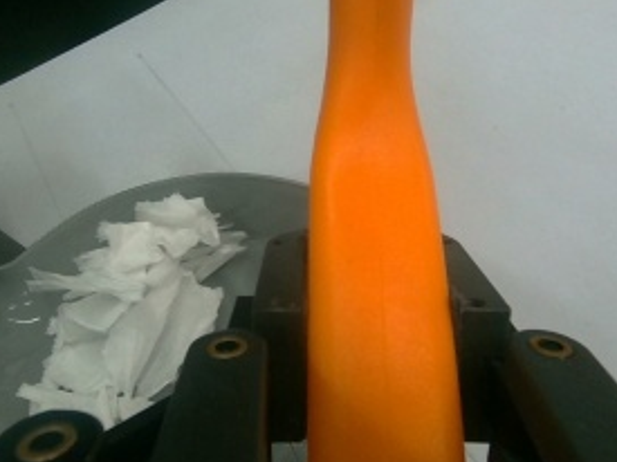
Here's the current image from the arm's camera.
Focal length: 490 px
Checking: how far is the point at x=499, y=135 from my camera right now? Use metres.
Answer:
0.244
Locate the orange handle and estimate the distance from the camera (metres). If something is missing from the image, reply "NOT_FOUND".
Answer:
x=378, y=232, 0.083 metres
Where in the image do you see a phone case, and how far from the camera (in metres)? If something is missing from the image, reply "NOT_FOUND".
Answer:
NOT_FOUND
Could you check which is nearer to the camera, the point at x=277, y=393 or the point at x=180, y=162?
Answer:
point at x=277, y=393
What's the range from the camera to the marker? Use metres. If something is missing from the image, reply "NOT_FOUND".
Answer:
NOT_FOUND
